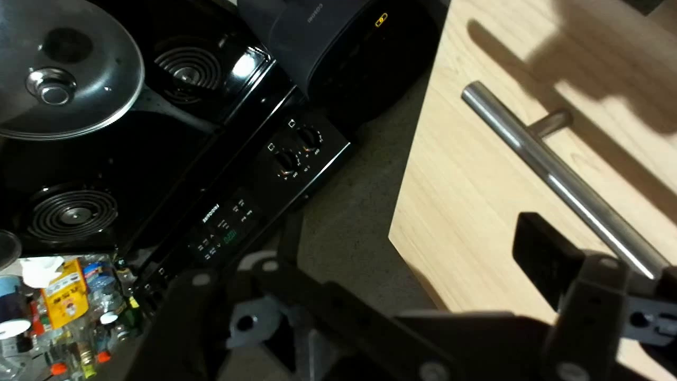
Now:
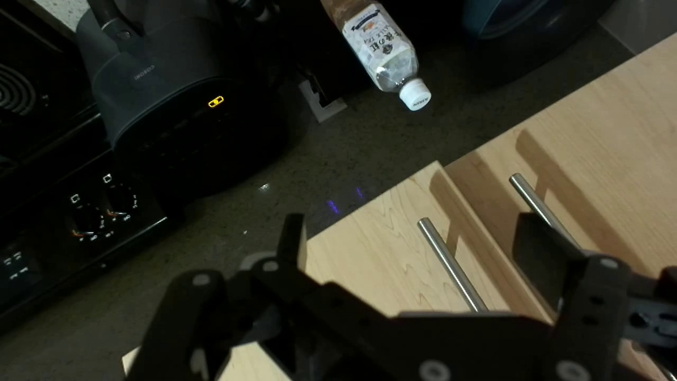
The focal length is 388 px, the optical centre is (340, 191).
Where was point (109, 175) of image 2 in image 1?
[292, 121]
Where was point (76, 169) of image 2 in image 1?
[260, 124]
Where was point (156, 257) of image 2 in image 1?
[340, 184]
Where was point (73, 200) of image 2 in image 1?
[270, 148]
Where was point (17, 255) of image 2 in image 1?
[241, 202]
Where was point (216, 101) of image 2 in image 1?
[381, 19]
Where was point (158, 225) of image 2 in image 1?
[343, 152]
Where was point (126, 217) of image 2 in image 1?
[316, 151]
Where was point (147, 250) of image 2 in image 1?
[331, 180]
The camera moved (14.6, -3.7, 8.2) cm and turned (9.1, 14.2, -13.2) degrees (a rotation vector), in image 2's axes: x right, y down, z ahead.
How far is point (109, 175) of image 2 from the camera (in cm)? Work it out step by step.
Match in image 1: (292, 121)
Lens distortion: small
Without the rotation = (292, 121) rotated by (-9.1, -14.2, 13.2) degrees = (203, 160)
Shift in x = 203 - 109 = 94 px
Pixels from centre = 203 - 340 = -137 px
Depth = (focal length * move right - pixels from centre * move ahead) / shift = (388 * 14.6 - (-137) * 8.2) / 94 = (5664.8 - (-1123.4)) / 94 = 6788.2 / 94 = 72.2 cm
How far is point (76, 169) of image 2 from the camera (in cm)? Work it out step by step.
Match in image 1: (260, 124)
Lens distortion: small
Without the rotation = (260, 124) rotated by (-9.1, -14.2, 13.2) degrees = (167, 154)
Shift in x = 167 - 76 = 91 px
Pixels from centre = 167 - 340 = -173 px
Depth = (focal length * move right - pixels from centre * move ahead) / shift = (388 * 14.6 - (-173) * 8.2) / 91 = (5664.8 - (-1418.6)) / 91 = 7083.4 / 91 = 77.8 cm
